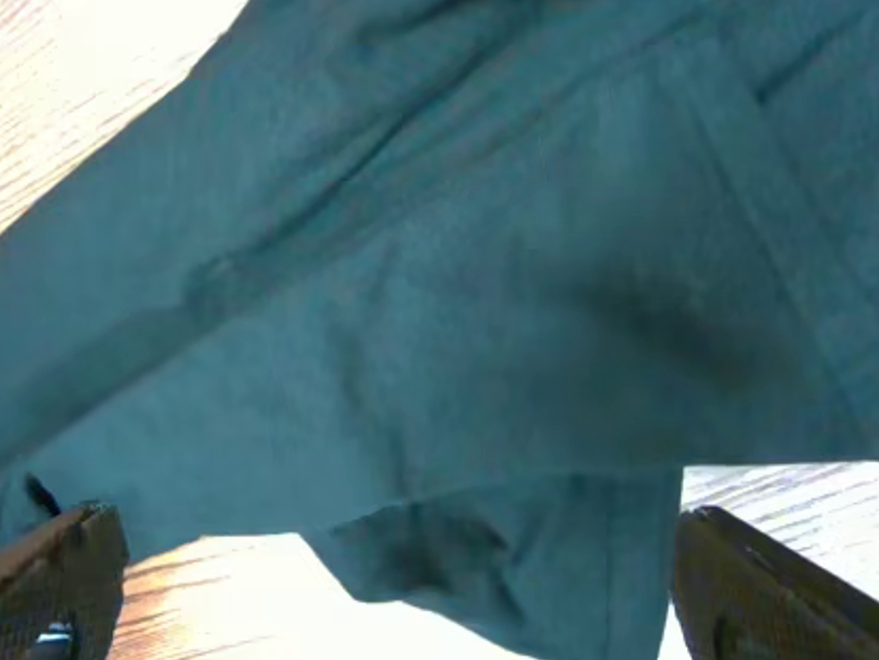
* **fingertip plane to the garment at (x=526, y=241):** 15 centimetres.
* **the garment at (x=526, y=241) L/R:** Right.
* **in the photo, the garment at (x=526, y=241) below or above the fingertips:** Above.
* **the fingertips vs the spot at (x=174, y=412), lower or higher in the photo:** Lower.
